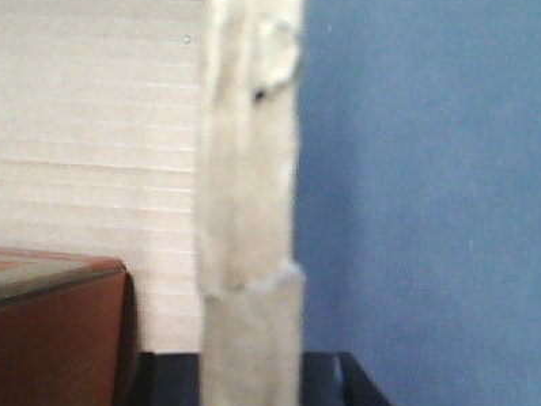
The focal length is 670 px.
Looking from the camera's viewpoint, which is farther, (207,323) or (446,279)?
(446,279)

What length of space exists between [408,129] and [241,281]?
0.405 metres

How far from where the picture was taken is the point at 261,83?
0.246 feet

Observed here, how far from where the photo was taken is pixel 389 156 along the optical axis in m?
0.456

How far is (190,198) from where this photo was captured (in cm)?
28.0

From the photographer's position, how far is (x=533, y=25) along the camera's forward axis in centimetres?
49.7

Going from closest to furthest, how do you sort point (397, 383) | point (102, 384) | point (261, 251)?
point (261, 251), point (102, 384), point (397, 383)

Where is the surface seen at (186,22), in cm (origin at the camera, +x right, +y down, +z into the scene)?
(-3.4, -7.2, 27.1)

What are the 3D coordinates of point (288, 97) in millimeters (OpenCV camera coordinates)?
(2, -12, 75)

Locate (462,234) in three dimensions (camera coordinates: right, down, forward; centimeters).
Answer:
(12.4, 2.1, 44.3)

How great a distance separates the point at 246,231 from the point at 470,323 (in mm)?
386

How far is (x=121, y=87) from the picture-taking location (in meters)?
0.262

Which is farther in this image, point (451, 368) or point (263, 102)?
point (451, 368)

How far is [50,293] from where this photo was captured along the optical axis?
16.0cm

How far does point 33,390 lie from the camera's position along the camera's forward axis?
0.524ft

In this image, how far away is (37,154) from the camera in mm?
258

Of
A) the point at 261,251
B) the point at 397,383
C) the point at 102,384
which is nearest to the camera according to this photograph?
the point at 261,251

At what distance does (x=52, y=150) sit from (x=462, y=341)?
0.288 meters

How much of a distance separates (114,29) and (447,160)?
0.890 feet

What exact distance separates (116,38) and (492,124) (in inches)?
11.70

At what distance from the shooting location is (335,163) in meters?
0.430

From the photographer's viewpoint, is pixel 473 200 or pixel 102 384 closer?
pixel 102 384
